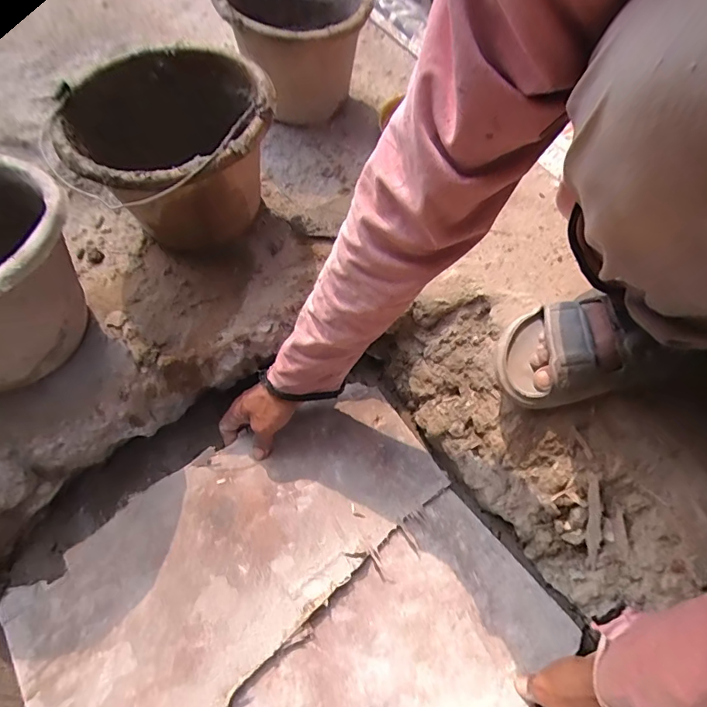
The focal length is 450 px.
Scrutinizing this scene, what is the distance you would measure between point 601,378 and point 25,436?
59.8 cm

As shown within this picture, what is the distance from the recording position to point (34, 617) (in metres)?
0.481

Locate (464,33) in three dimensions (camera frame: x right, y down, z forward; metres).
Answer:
(0.060, -0.172, 0.243)

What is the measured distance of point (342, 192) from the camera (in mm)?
650

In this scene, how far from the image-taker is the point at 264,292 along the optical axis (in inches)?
22.09

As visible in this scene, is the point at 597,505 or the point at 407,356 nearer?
the point at 597,505

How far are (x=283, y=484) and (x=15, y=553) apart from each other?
0.312 m

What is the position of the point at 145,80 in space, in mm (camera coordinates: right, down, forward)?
(-256, -336, 556)

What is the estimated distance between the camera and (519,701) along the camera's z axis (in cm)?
45.1

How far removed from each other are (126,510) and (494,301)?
0.504 meters

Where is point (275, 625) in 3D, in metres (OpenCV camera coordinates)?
(-0.081, 0.283, 0.472)

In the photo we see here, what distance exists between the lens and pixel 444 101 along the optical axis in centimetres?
28.7

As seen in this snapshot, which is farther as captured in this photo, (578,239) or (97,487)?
(97,487)

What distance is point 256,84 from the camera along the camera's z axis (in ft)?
1.742

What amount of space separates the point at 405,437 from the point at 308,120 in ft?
1.660

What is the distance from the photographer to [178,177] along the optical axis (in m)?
0.438

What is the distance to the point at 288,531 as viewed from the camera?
52.0 cm

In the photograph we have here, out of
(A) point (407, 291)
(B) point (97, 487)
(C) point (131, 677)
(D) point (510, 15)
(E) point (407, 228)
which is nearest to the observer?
(D) point (510, 15)

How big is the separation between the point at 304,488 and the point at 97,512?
0.261 meters

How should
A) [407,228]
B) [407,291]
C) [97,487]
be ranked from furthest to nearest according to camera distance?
[97,487], [407,291], [407,228]

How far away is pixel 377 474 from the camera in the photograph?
561mm

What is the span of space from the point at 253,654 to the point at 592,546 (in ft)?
1.209

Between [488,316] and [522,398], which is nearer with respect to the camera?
[522,398]
